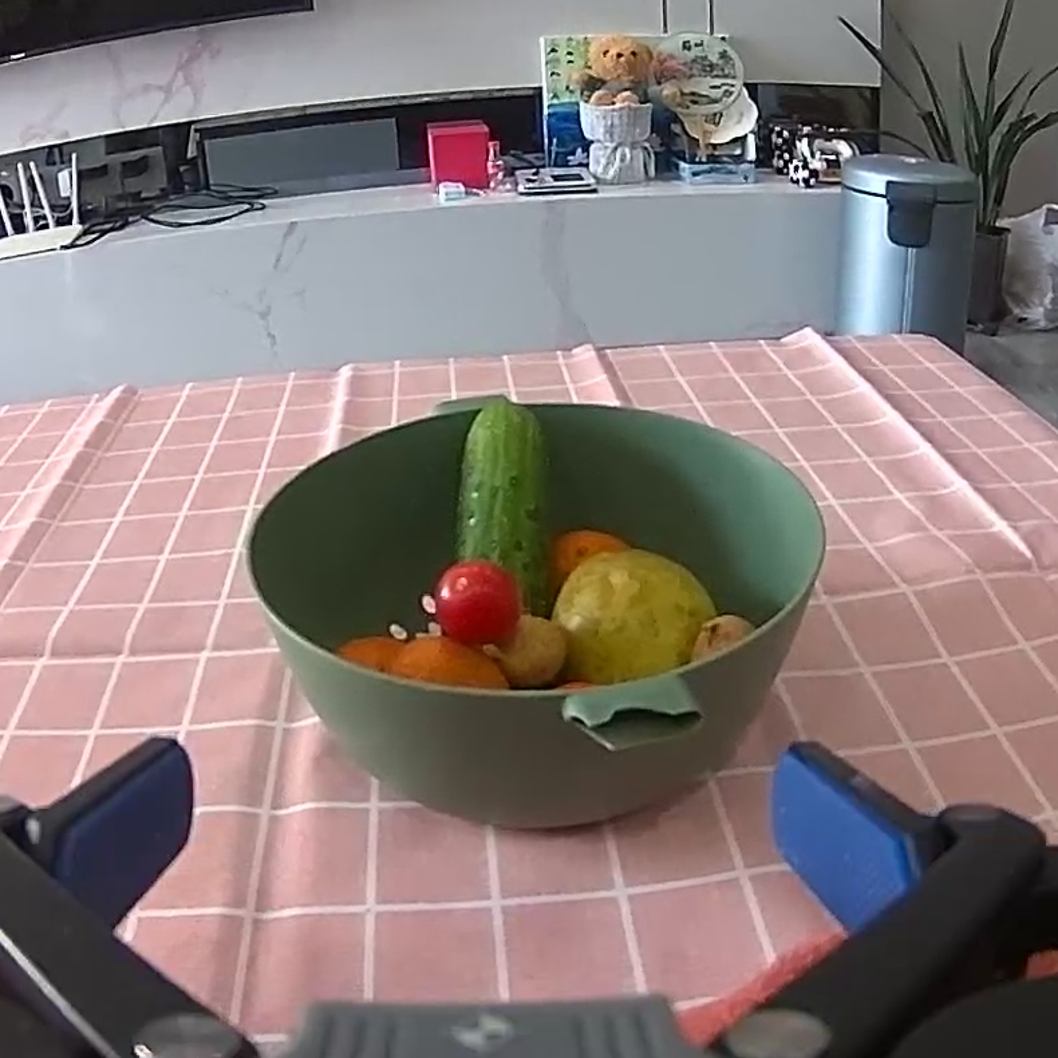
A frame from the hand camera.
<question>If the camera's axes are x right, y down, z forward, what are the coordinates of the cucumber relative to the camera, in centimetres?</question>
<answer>(0.6, -2.3, 38.8)</answer>
